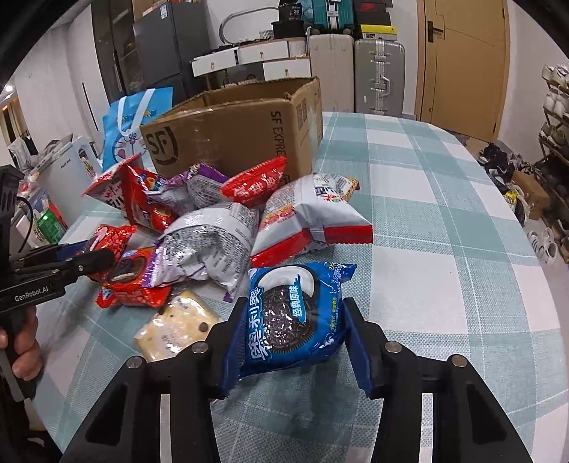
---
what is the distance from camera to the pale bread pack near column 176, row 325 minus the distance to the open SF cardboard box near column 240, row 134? -0.070m
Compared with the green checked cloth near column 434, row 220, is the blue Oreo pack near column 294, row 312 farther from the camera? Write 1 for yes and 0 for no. 0
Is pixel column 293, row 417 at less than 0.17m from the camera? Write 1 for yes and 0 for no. 1
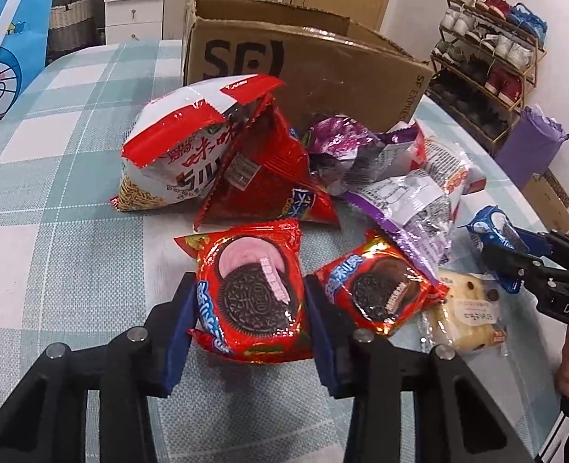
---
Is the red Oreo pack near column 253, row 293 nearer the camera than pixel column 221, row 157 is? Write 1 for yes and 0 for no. 1
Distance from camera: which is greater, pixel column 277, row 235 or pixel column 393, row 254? Pixel column 393, row 254
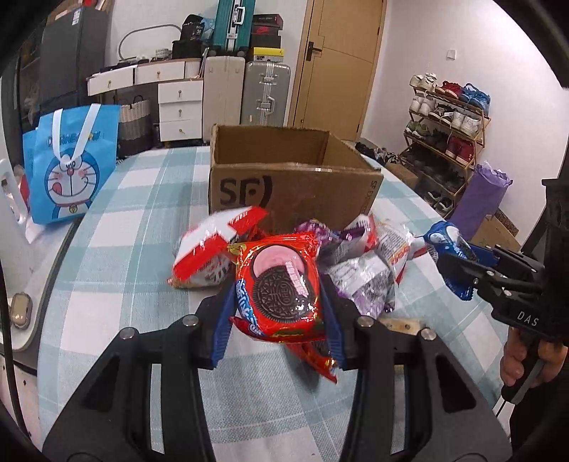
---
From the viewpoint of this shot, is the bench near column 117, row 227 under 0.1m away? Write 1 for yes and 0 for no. 0
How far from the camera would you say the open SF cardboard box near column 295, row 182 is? 0.219m
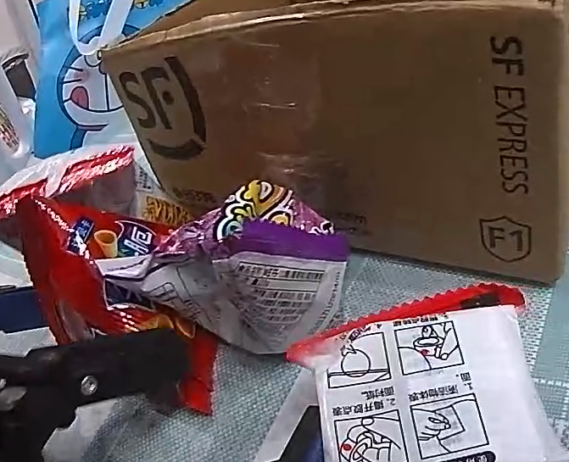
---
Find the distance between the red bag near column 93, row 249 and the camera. 0.177m
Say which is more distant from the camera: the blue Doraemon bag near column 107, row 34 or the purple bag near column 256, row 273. The blue Doraemon bag
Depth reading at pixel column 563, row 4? 0.111m
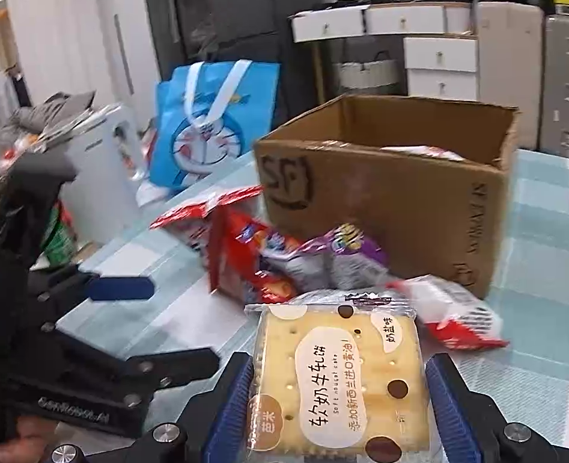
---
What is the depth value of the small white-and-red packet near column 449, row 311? 0.187m
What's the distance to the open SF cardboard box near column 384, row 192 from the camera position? 0.242m
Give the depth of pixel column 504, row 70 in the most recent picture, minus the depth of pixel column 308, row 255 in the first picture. 1.152m
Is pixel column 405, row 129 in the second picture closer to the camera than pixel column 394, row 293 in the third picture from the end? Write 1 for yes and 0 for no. 1
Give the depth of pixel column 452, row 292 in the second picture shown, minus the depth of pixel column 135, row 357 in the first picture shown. 0.096m
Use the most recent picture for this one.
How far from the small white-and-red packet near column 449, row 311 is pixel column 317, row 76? 2.177m
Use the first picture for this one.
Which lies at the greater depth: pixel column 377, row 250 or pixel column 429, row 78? Pixel column 429, row 78
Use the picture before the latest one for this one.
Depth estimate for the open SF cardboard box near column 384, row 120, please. 0.159m
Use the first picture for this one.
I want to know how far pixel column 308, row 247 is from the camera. 0.177m
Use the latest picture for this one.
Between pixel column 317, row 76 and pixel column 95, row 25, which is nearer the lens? Pixel column 317, row 76
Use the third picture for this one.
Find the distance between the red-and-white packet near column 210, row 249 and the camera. 0.148m
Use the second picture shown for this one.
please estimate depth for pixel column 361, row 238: 0.191m
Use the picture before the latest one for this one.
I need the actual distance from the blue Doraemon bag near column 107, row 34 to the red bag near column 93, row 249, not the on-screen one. 0.456m
